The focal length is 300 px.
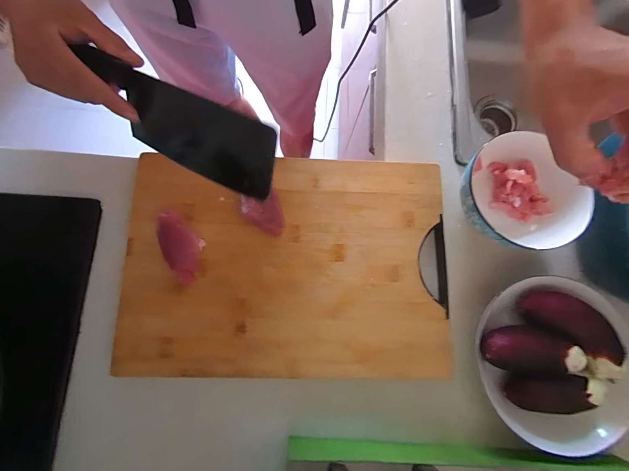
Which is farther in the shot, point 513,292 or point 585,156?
point 513,292

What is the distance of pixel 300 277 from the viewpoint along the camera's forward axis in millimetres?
353

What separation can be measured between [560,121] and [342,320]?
26.2cm

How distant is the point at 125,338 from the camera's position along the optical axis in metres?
0.324

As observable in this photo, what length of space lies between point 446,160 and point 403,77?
0.450 ft

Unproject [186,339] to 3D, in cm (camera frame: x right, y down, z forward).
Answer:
(-14.5, 11.7, 33.3)

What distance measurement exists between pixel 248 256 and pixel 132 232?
13.9 centimetres

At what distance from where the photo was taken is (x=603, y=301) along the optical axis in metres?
0.348

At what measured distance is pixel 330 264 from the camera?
0.358 meters

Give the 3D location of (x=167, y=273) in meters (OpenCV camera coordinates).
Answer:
(-0.175, 0.045, 0.347)

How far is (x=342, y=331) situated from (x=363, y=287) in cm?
5.7

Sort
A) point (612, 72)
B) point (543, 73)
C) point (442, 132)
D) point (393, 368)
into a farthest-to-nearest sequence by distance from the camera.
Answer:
point (442, 132) → point (393, 368) → point (543, 73) → point (612, 72)

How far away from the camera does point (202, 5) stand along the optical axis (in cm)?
46.4

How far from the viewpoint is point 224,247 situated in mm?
351

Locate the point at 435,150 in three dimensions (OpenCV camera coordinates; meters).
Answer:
(0.162, -0.114, 0.404)

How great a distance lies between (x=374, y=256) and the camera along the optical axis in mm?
362

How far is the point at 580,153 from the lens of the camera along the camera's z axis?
0.657 ft

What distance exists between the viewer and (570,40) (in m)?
0.208

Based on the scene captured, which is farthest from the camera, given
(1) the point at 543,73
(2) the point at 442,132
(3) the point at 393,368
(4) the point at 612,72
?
(2) the point at 442,132

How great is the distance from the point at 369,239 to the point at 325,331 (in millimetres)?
121

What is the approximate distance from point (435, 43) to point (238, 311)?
1.526 ft

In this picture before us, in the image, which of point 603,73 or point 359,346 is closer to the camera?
point 603,73
